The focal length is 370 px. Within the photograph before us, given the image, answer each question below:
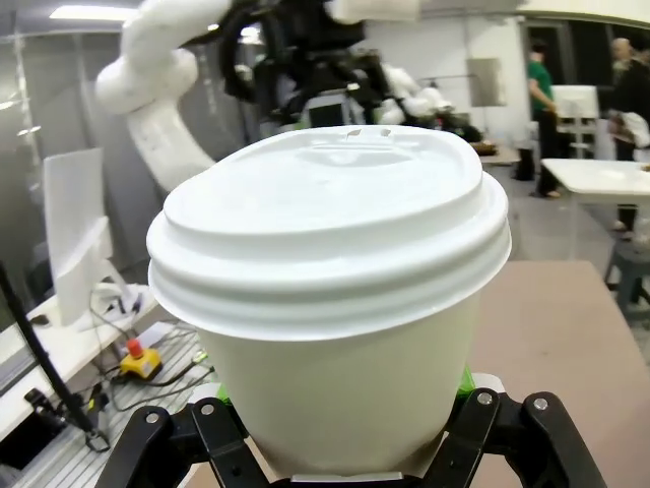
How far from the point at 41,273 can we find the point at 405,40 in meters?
6.091

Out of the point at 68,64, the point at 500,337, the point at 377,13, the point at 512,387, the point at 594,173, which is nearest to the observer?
the point at 377,13

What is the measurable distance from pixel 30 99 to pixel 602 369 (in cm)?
350.7

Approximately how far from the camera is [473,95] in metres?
5.443

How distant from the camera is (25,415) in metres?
0.566

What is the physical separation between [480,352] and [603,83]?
20.898ft

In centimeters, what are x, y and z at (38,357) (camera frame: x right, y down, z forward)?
(-45.8, 16.8, 44.4)

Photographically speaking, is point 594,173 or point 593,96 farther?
point 593,96

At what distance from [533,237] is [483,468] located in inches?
120.38

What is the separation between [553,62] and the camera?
460.8cm

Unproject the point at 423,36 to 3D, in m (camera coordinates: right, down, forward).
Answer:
(1.646, -3.632, 5.353)

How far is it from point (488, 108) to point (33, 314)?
6.350m

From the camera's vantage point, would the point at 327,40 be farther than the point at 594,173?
No

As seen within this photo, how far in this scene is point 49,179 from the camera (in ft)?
1.880

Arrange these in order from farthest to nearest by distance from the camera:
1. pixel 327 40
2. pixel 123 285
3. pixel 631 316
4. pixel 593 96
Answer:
pixel 593 96
pixel 631 316
pixel 123 285
pixel 327 40

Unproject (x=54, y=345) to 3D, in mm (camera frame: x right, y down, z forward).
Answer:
(-751, 258, 807)

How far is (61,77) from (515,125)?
6226 millimetres

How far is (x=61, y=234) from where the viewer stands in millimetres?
660

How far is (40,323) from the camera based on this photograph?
3.075 feet

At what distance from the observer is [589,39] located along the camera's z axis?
4135 mm

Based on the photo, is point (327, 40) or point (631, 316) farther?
point (631, 316)

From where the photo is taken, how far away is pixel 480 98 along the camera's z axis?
5.413 m

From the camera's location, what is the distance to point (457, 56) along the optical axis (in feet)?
17.386
